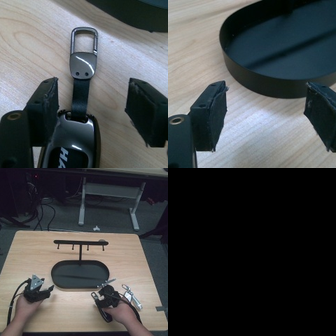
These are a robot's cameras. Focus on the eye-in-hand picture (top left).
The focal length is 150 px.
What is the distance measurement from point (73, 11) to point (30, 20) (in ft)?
0.12

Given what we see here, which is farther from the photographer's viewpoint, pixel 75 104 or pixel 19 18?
pixel 19 18

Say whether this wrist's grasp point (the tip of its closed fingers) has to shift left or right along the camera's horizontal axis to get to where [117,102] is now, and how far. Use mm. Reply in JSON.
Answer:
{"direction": "right", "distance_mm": 20}

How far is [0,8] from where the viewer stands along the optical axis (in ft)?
0.42

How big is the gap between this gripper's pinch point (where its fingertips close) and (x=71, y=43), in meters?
0.04

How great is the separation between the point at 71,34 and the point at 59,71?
3.2cm

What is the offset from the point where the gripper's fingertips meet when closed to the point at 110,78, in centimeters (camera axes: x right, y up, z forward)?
(1.5, 1.1, 0.9)

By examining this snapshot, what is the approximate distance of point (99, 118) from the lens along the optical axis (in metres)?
0.12

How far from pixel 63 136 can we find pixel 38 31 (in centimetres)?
8.7

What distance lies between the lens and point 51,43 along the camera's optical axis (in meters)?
0.12

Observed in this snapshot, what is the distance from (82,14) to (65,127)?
9.2cm

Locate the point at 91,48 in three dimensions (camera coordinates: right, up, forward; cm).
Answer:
(0.6, 2.9, 12.4)

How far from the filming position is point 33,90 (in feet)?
0.40

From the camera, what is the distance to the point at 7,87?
12.1 centimetres

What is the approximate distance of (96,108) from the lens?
4.68 inches

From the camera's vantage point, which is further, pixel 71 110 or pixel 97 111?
pixel 97 111

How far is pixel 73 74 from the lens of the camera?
97 millimetres

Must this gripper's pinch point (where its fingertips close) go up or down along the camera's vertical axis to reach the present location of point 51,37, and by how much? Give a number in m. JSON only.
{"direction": "up", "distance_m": 0.045}

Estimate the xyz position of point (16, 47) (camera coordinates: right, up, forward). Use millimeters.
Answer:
(-56, 31, 125)

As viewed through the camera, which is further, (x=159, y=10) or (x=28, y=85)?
(x=28, y=85)

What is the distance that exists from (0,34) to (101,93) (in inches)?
3.83

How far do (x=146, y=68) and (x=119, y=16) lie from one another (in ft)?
0.15

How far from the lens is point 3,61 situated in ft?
0.41

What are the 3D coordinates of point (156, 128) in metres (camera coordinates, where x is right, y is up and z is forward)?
(0.034, -0.021, 0.072)

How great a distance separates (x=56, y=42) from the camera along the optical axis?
0.12m
